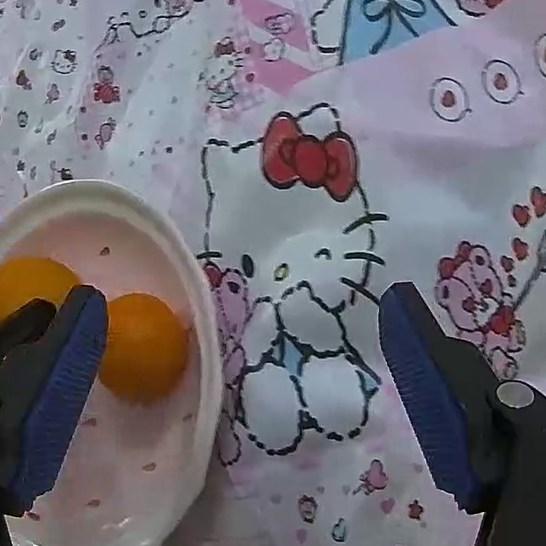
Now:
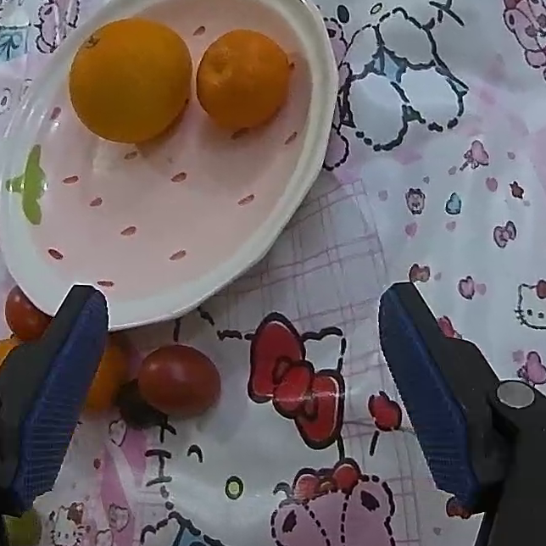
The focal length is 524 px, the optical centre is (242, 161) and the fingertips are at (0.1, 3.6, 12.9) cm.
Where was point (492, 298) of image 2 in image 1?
out of view
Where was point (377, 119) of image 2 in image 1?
[271, 424]
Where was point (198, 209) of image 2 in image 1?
[108, 462]
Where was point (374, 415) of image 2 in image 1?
out of view
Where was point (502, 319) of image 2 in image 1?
out of view
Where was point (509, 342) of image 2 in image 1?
out of view
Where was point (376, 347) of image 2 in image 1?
out of view
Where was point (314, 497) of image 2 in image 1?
out of view
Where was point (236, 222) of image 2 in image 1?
[141, 489]
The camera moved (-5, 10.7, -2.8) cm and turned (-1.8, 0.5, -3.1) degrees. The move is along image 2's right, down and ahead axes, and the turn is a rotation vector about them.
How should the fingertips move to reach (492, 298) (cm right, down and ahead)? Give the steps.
In image 1: out of view, so can't triangulate
Depth ≈ 15.6 cm
Right of the camera ≈ 8.3 cm
Down from the camera ≈ 4.6 cm
From the fingertips = (right, down, depth) − fingertips = (8.3, 4.6, 15.6) − (0.1, 3.6, 12.9) = (8.2, 1.0, 2.7) cm
Would closing now pinch that exact spot? no
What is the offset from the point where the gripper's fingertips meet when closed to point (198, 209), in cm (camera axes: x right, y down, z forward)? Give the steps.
In image 1: (108, 462)
Lens distortion: too large to triangulate
Depth ≈ 24.2 cm
Right of the camera = (x − centre x) × depth ÷ focal length = (198 − 242) × 24.2 ÷ 524 = -2.0 cm
Down from the camera = (y − centre y) × depth ÷ focal length = (209 − 161) × 24.2 ÷ 524 = 2.2 cm
From the fingertips = (right, down, depth) − fingertips = (-2.0, 2.2, 24.2) − (0.1, 3.6, 12.9) = (-2.1, -1.4, 11.3) cm
Would closing now pinch that exact spot? no
